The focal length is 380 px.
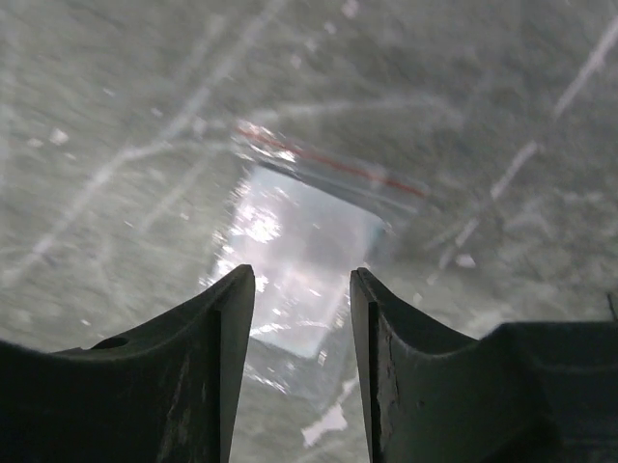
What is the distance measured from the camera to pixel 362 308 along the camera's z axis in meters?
0.11

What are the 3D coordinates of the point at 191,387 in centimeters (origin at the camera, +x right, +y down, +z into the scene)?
(-2.3, 2.9, 6.9)

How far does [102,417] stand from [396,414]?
51 millimetres

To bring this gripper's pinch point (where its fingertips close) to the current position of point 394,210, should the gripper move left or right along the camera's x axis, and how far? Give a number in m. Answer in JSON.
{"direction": "right", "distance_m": 0.041}

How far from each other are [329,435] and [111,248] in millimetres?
168

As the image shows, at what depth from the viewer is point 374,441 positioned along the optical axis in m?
0.10

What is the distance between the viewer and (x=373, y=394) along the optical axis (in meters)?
0.10

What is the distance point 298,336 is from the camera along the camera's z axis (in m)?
0.21

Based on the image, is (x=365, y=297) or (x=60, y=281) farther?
(x=60, y=281)

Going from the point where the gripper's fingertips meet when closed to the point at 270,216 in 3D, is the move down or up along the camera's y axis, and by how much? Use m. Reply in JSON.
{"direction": "up", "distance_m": 0.023}

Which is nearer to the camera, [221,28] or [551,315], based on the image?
[221,28]

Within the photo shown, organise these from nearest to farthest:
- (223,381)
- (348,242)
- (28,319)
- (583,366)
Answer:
1. (583,366)
2. (223,381)
3. (348,242)
4. (28,319)

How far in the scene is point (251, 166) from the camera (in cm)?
17.9

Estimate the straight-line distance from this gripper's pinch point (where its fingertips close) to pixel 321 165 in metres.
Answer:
0.06

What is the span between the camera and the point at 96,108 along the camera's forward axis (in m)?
0.17

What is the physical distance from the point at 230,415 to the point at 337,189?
0.11m

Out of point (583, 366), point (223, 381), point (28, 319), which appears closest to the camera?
point (583, 366)

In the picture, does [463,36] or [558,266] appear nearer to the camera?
[463,36]

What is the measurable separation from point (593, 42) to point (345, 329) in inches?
6.85

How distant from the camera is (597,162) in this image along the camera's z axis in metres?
0.17

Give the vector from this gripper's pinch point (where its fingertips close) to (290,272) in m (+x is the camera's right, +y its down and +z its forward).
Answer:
(-0.010, 0.006, 0.047)

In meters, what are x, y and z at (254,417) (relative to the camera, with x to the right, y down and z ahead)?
(-0.038, 0.115, 0.230)

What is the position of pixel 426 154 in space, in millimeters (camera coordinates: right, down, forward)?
(51, -34, 175)

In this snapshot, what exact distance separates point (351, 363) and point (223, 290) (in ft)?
0.42

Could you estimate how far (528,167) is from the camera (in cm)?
17.6

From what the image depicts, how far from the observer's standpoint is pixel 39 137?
178mm

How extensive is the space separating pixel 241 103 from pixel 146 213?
73 millimetres
